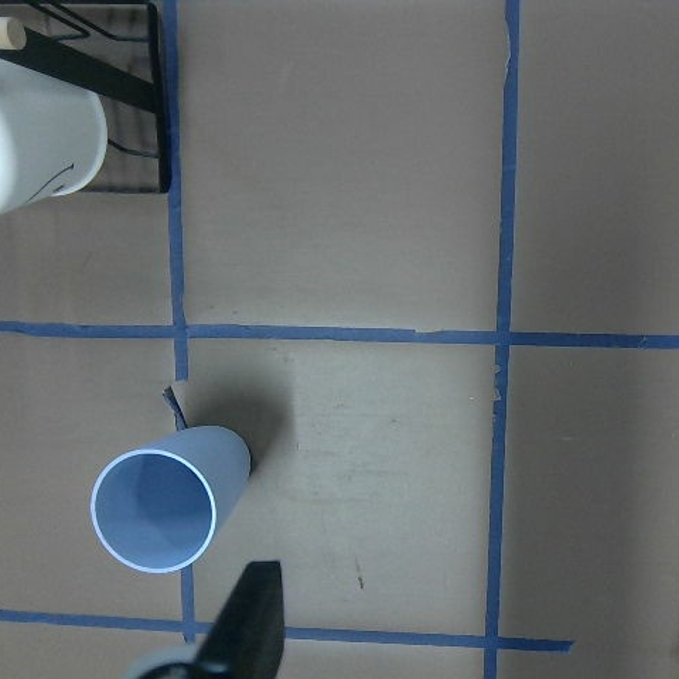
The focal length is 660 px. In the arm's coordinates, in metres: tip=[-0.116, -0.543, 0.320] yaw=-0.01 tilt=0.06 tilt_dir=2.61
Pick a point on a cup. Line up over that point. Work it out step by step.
Cup: pixel (160, 502)
Where the gripper would land: (469, 382)
Gap right in the image: about -0.219 m
Gap up in the image: about -0.078 m
Image right, in the arm's axes = (cos(yaw), sin(yaw)) = (cos(-0.01), sin(-0.01)) = (1.000, -0.010)
Image up, in the arm's axes = (-sin(yaw), cos(yaw)) = (0.010, 1.000)
Move = gap right * image right + gap up * image up = -0.219 * (1.000, -0.010) + (-0.078) * (0.010, 1.000) = (-0.220, -0.076) m
Target = tip + move = (-0.116, -0.543) + (-0.220, -0.076) = (-0.336, -0.619) m
Length of the move = sqrt((-0.220)^2 + (-0.076)^2) = 0.233 m
Lined up already (within 0.02 m)? 0.233 >= 0.02, so no
